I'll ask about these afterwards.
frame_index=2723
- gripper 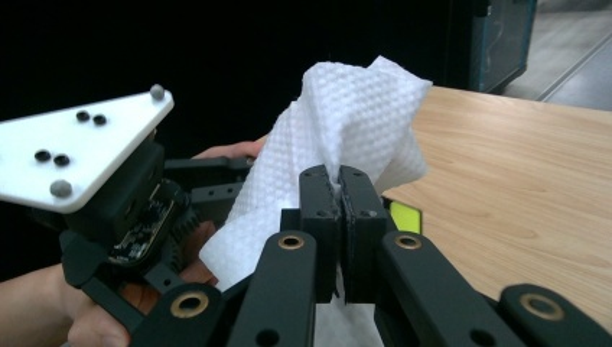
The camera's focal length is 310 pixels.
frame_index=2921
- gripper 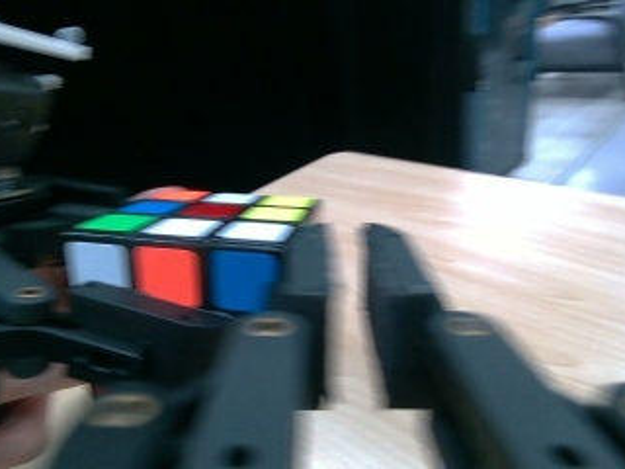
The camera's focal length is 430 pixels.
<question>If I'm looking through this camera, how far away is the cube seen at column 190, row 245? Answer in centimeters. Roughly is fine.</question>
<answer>9</answer>
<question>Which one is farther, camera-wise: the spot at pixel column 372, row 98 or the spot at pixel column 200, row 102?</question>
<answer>spot at pixel column 372, row 98</answer>
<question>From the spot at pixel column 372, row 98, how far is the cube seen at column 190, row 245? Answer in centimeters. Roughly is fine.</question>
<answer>139</answer>
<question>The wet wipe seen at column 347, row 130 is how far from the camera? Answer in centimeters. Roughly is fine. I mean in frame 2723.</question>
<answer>11</answer>
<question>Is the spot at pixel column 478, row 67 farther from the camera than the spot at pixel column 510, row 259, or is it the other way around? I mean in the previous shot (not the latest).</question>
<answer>spot at pixel column 478, row 67</answer>
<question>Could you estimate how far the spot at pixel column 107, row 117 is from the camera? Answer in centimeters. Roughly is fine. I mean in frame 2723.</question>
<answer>12</answer>
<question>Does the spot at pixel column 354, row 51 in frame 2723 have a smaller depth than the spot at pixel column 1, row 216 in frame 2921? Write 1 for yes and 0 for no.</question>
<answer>0</answer>
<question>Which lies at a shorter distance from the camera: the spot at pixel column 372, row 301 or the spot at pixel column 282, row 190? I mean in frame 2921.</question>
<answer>spot at pixel column 372, row 301</answer>
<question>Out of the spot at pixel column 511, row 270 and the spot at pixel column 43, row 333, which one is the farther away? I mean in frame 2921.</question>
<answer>spot at pixel column 511, row 270</answer>
